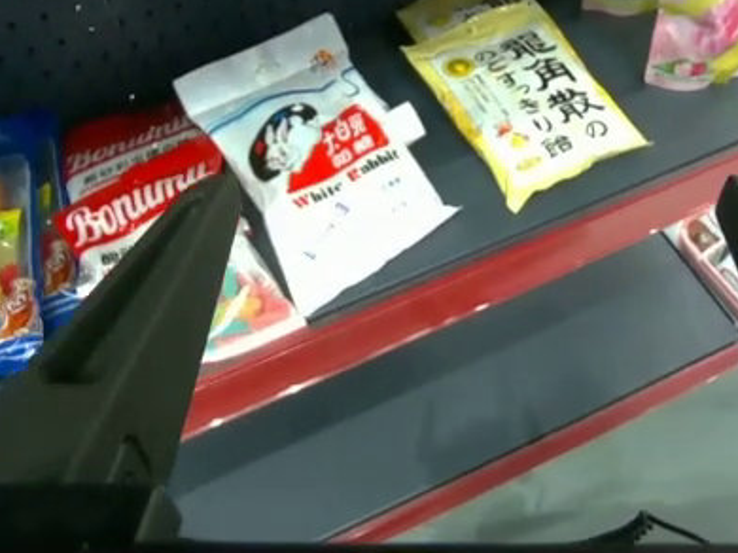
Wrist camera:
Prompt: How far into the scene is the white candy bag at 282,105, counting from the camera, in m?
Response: 0.491 m.

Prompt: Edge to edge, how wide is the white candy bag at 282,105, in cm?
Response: 12.0 cm.

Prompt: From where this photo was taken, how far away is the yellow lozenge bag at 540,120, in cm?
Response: 50.4 cm.

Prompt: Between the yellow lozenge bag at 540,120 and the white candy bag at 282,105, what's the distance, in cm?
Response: 20.6 cm.

